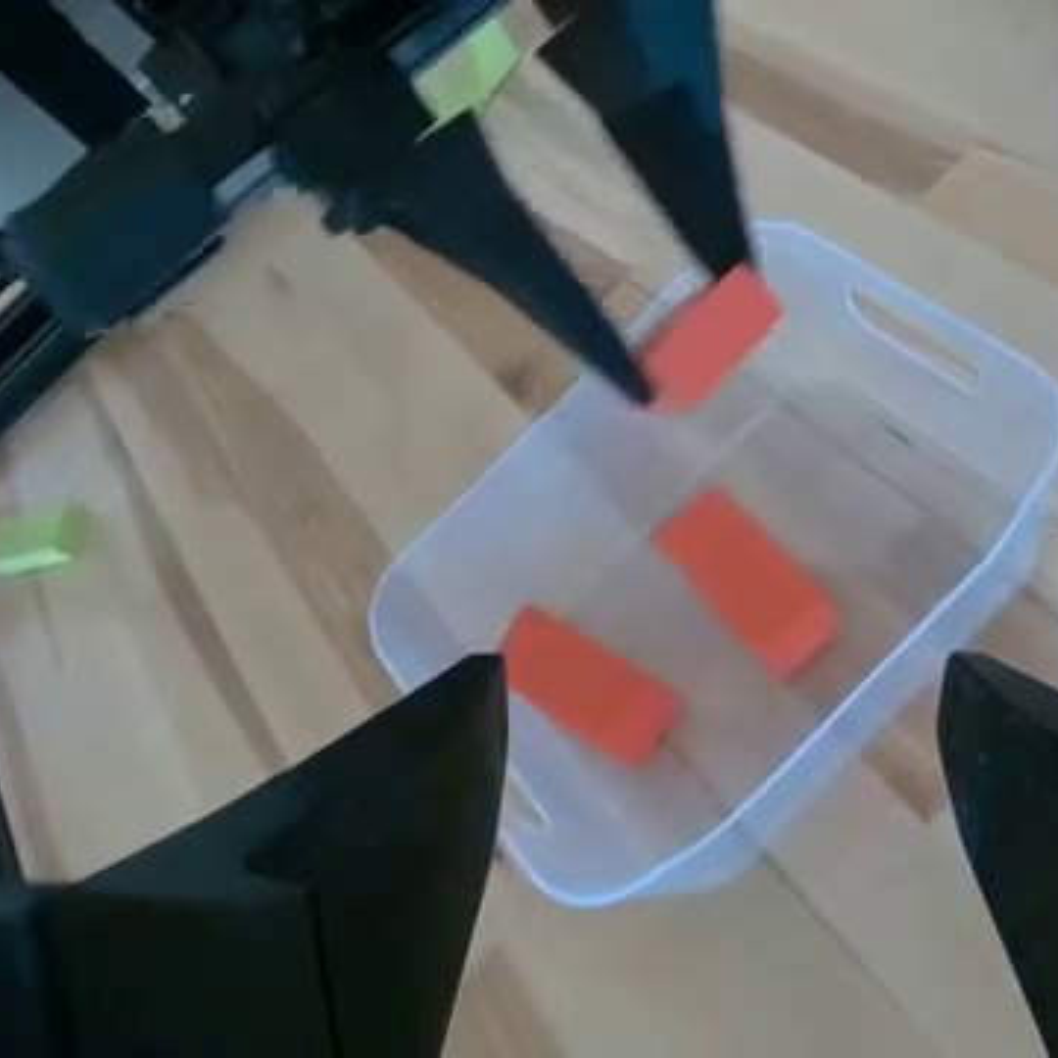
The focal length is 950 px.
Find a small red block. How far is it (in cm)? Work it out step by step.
Location: (715, 333)
Endpoints: (656, 389), (762, 283)
Apparent size = √((762 - 656)² + (389 - 283)²) = 150 px
Physical size ≈ 3.2 cm
Depth = focal length × physical size / apparent size = 950 × 3.2 / 150 = 20.3 cm
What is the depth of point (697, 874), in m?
0.290
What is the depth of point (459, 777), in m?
0.087
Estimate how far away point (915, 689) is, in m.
0.312
